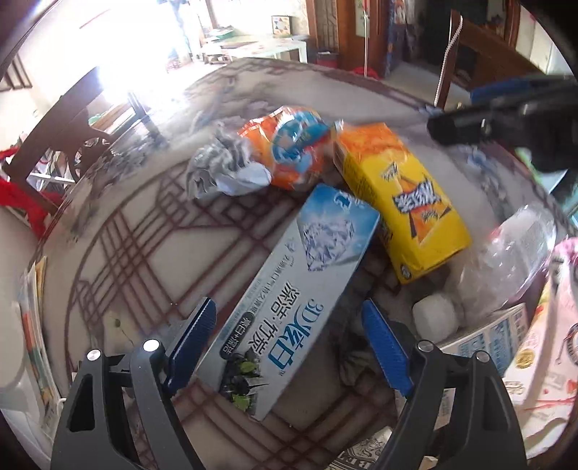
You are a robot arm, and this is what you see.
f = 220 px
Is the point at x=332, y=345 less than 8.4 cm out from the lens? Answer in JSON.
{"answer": false}
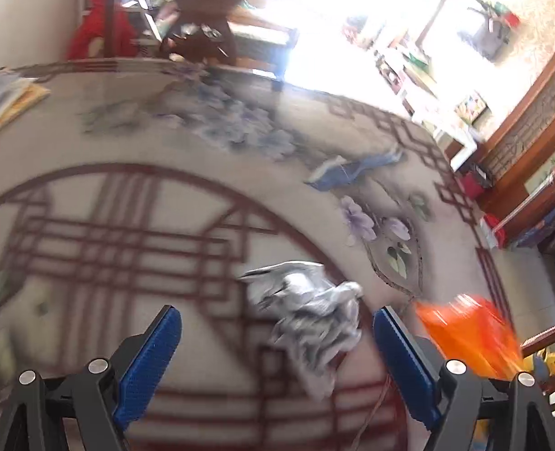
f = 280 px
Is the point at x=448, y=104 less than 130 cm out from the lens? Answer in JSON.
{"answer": false}
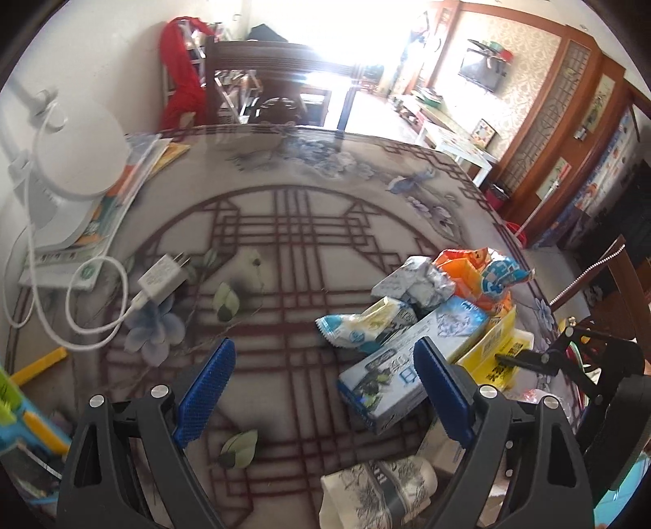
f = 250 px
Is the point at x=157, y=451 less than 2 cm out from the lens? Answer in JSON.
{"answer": false}
